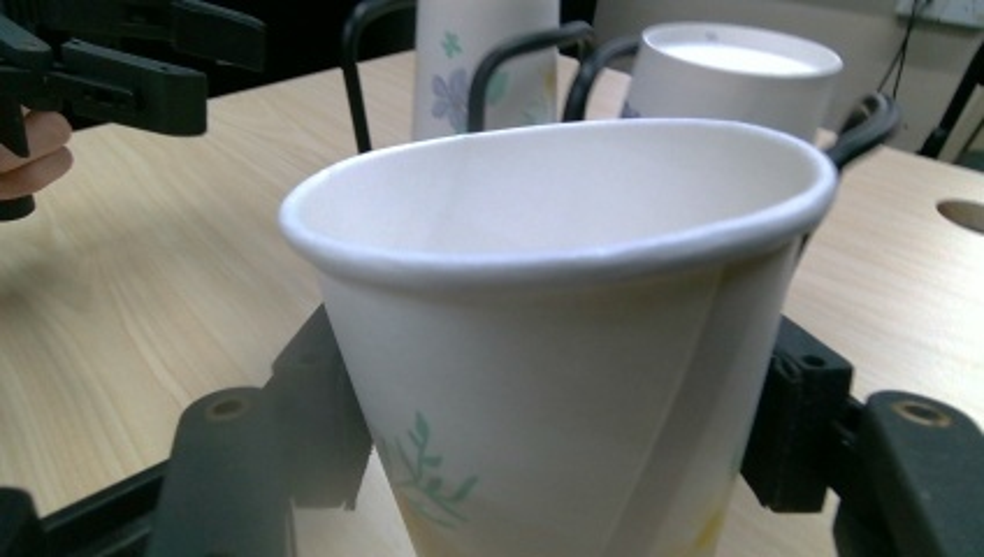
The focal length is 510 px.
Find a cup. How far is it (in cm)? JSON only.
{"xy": [715, 70], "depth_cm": 12.5}
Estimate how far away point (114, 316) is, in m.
0.244
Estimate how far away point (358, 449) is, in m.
0.075
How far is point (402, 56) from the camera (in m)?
0.589
